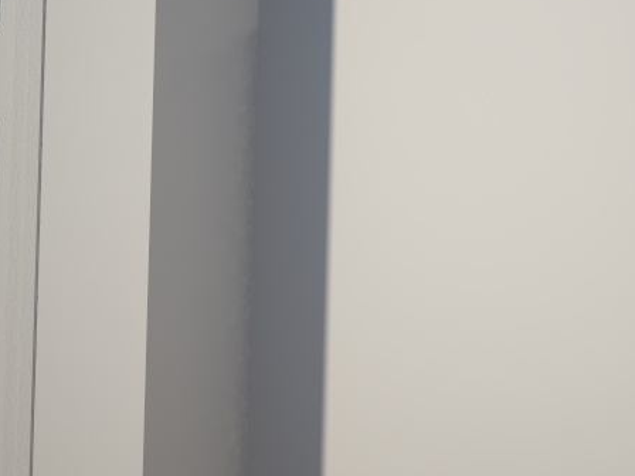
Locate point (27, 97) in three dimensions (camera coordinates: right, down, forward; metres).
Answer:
(-0.40, -0.20, 1.81)

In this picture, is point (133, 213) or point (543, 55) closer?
point (543, 55)

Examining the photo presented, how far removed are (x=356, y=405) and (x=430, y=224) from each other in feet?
0.90

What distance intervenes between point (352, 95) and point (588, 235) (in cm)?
41

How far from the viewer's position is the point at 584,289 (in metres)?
1.53

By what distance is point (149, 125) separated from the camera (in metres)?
1.67

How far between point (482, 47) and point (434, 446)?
20.8 inches

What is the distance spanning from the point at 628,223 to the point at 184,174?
0.60 m

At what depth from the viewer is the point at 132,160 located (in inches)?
66.6

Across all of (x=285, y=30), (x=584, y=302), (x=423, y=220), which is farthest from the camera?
(x=285, y=30)

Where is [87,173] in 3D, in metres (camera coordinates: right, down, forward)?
(-0.31, -0.09, 1.74)

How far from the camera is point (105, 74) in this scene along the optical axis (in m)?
1.72

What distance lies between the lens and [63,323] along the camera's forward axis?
1767 millimetres

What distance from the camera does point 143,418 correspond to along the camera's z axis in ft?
5.51

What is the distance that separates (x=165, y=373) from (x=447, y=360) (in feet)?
1.23

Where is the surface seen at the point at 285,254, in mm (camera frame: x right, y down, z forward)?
(-44, 23, 1805)

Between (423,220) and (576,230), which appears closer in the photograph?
(576,230)

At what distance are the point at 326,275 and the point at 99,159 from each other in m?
0.34

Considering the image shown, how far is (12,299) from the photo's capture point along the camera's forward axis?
6.00 feet

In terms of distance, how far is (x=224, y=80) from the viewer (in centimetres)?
178

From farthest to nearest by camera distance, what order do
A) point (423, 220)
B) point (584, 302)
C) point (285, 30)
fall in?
point (285, 30) > point (423, 220) > point (584, 302)

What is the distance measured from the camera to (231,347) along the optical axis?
1.81 m
